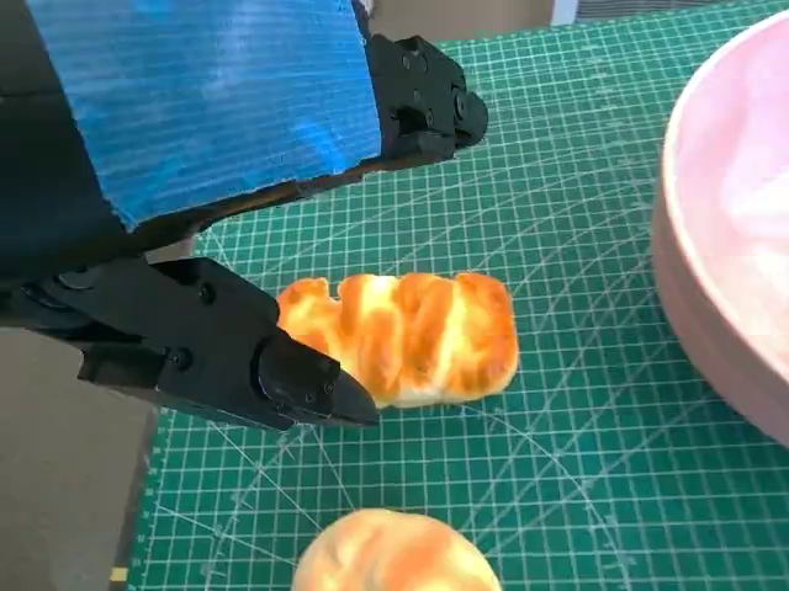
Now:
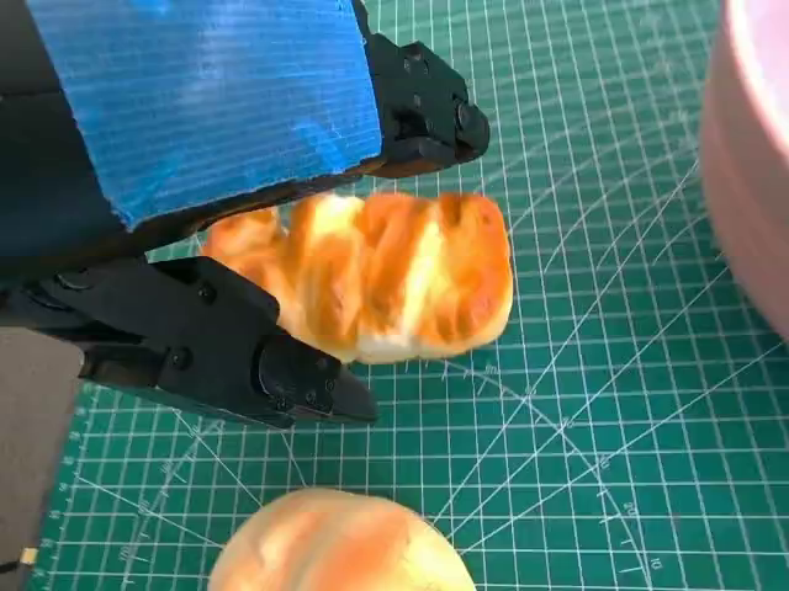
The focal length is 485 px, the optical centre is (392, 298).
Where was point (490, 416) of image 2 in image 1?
[499, 449]
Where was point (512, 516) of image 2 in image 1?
[520, 528]
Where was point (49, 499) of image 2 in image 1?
[135, 525]
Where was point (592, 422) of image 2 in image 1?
[579, 452]
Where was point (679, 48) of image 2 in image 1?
[637, 149]
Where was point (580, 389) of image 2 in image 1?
[568, 426]
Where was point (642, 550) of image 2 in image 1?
[620, 551]
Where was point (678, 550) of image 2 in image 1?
[646, 550]
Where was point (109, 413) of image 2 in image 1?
[181, 451]
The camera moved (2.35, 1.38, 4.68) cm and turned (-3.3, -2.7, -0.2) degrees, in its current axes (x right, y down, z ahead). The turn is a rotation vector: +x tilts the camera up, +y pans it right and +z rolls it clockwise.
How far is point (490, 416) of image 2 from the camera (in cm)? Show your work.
Match in image 1: (499, 449)
Lens distortion: small
Without the rotation = (499, 449) rotated by (3.3, 2.7, 0.2) degrees = (521, 421)
Parallax in x = 521 - 490 = 31 px
Pixels from centre = 521 - 392 = 129 px
Depth = (focal length * move right - pixels from centre * move ahead) / parallax = (485 * 2.35 - 129 * 4.68) / 31 = (1139.75 - 603.72) / 31 = 536.03 / 31 = 17.3 cm
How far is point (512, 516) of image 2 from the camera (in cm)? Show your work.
Match in image 1: (520, 528)
Lens distortion: small
Without the rotation = (520, 528) rotated by (3.3, 2.7, 0.2) degrees = (540, 498)
Parallax in x = 540 - 512 = 28 px
Pixels from centre = 540 - 392 = 148 px
Depth = (focal length * move right - pixels from centre * move ahead) / parallax = (485 * 2.35 - 148 * 4.68) / 28 = (1139.75 - 692.64) / 28 = 447.11 / 28 = 16.0 cm
